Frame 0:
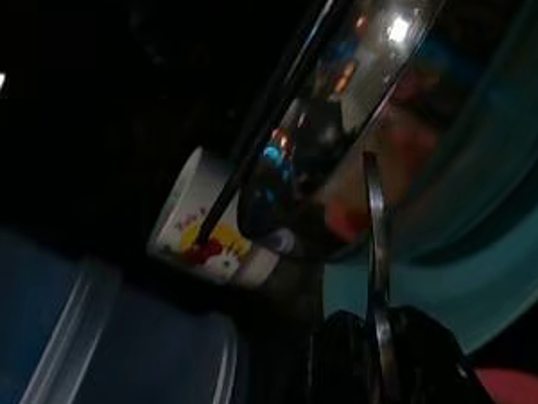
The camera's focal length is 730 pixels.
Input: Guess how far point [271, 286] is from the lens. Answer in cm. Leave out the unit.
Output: 50.9
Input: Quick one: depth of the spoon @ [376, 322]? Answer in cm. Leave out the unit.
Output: 9.8
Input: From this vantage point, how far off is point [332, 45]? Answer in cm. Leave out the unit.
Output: 32.4
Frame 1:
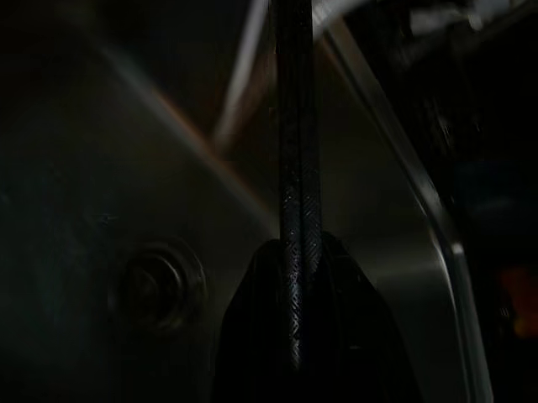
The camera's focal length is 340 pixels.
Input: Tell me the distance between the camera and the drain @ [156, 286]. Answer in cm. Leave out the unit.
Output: 32.6
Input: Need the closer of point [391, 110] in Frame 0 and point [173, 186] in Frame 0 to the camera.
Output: point [391, 110] in Frame 0
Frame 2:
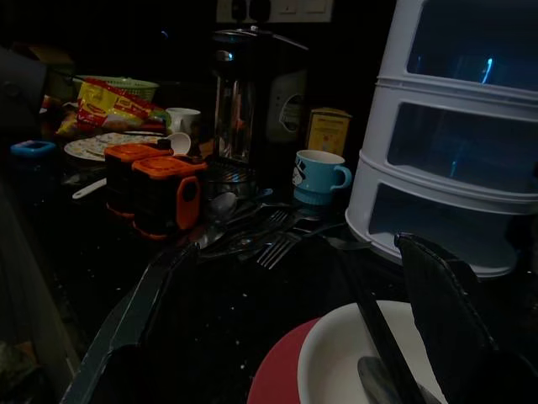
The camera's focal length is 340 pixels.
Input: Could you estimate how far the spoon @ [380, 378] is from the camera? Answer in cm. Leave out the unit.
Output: 20.9
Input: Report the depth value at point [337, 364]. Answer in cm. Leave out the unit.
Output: 21.2
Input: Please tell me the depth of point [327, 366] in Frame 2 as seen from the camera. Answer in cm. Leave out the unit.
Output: 20.4
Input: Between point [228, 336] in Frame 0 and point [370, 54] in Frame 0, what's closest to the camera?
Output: point [370, 54] in Frame 0
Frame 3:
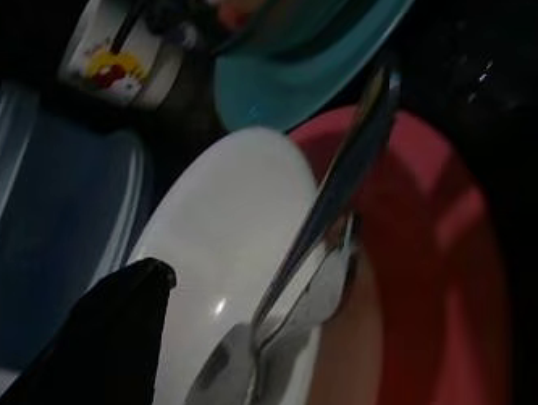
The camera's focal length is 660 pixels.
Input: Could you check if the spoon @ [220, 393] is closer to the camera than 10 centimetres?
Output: Nope.
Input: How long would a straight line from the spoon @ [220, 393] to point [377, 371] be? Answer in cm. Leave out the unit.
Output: 6.9
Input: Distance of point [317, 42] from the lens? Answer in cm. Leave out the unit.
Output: 32.1
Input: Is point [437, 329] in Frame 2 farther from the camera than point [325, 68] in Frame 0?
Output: Nope.
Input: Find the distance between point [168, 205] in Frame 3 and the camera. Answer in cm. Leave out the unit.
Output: 28.3
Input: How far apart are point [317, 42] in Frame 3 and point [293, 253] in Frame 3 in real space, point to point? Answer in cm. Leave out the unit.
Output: 16.6
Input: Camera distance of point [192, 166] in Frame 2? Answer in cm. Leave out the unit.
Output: 42.1
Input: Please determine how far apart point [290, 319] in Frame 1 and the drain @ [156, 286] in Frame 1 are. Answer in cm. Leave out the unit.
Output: 27.9
